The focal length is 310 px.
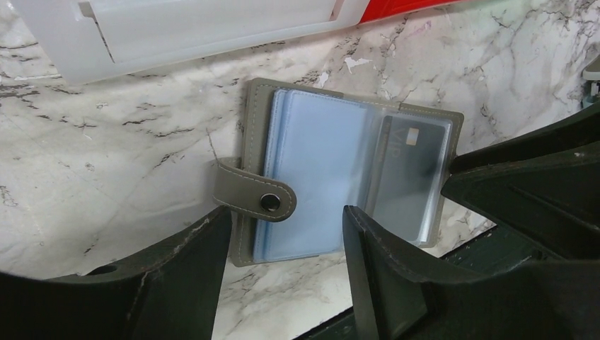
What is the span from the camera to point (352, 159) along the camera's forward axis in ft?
0.611

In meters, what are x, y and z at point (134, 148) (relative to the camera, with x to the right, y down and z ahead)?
(-0.076, -0.011, 0.137)

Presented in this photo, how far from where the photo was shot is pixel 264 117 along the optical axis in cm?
15.7

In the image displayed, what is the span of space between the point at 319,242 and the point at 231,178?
77mm

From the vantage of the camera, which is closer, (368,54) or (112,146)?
(112,146)

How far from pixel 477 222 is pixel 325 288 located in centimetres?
17.7

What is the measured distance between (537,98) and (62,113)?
0.373m

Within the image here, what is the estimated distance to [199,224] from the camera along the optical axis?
11.4cm

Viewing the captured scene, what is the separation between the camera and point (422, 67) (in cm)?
21.2

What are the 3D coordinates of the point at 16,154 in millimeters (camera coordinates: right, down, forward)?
(-111, -7, 118)

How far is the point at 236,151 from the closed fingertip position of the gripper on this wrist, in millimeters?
43

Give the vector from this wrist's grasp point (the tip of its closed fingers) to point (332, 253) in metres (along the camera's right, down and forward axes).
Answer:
(0.027, 0.034, 0.054)

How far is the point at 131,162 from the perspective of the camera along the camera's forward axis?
0.138 meters

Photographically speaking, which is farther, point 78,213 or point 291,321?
point 291,321

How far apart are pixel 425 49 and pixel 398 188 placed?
3.82 inches

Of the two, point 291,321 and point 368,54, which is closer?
point 368,54

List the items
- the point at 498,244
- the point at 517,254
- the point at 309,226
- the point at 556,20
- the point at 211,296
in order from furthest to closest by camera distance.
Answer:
the point at 517,254, the point at 498,244, the point at 556,20, the point at 309,226, the point at 211,296

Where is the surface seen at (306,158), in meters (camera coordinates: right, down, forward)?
(0.002, -0.009, 0.172)

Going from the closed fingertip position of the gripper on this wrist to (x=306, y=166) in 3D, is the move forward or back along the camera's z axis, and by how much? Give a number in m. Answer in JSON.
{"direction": "forward", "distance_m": 0.025}

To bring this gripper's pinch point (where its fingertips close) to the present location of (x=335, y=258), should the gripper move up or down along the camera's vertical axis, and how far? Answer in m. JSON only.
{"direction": "down", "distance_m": 0.040}

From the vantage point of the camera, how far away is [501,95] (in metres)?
0.266

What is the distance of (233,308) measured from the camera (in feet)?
0.599

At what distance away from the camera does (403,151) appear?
203 millimetres

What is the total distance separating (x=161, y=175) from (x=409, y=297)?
0.408 ft

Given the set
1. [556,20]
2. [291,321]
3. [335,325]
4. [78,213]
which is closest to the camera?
[78,213]

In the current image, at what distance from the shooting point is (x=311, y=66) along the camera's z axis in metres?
0.171

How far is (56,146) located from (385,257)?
13.4cm
